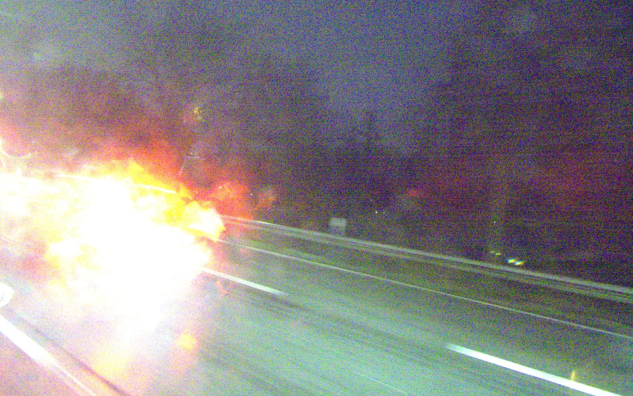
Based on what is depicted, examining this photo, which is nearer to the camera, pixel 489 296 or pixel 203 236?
pixel 203 236

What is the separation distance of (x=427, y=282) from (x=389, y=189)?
513 centimetres

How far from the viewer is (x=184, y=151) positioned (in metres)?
29.8

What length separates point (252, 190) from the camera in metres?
19.0

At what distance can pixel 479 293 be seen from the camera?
8.01m

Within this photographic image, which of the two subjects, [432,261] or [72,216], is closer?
[72,216]

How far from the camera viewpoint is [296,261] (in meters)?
9.39

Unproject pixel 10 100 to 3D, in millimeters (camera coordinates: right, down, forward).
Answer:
(-35172, -11698, 37212)

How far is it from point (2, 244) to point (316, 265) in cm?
662

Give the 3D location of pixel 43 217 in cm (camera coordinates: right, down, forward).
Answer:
(-428, 17, 508)

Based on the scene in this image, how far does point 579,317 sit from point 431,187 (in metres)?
42.3

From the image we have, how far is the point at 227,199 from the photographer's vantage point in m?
18.0

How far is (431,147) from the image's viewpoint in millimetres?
11097

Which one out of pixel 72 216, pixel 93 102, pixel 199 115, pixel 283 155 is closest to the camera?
pixel 72 216

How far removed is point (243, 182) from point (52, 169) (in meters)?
25.2

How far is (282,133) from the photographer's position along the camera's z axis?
15494mm

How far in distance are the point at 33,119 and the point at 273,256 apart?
4258 centimetres

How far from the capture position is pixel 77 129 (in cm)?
3073

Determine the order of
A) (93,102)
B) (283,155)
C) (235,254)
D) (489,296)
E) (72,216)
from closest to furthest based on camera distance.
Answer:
1. (72,216)
2. (489,296)
3. (235,254)
4. (283,155)
5. (93,102)

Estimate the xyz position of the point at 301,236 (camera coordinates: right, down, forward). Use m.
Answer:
(-0.50, 0.89, 10.12)

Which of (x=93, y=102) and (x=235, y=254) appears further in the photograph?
(x=93, y=102)

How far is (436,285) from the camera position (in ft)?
26.9

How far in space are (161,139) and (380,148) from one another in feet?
94.8
